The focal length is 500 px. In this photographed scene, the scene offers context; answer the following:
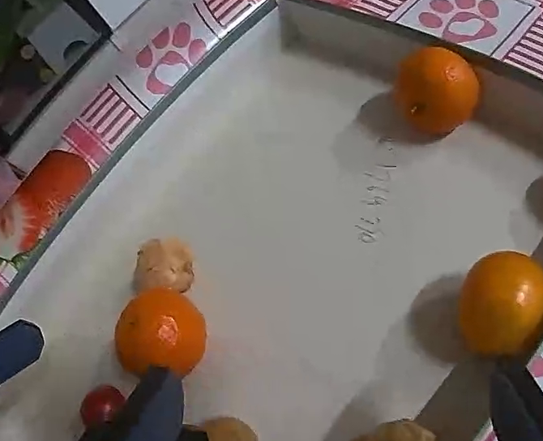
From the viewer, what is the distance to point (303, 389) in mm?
186

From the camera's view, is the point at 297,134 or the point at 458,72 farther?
the point at 297,134

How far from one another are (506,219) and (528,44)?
10.9 centimetres

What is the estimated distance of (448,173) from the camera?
0.204 meters

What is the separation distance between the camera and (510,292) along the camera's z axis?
0.464 feet

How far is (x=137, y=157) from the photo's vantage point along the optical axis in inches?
10.01

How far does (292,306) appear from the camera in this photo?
0.672 feet

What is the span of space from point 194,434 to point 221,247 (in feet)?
0.361

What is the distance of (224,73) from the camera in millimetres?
265

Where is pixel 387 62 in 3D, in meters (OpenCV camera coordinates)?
(0.056, -0.079, 0.235)

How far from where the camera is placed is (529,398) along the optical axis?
81 mm

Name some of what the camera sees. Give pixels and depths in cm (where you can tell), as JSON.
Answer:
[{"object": "small red tomato", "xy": [101, 405]}, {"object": "shallow white tray", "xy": [348, 39], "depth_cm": 24.6}, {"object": "large orange", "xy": [160, 331], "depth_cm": 18.8}]

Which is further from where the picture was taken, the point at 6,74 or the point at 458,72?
the point at 6,74

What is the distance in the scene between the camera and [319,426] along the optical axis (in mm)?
177

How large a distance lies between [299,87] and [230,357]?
5.73 inches

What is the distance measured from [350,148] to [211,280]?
3.49 inches

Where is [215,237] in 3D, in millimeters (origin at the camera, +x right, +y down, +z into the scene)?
(-27, 8, 238)

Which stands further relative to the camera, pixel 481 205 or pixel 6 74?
pixel 6 74
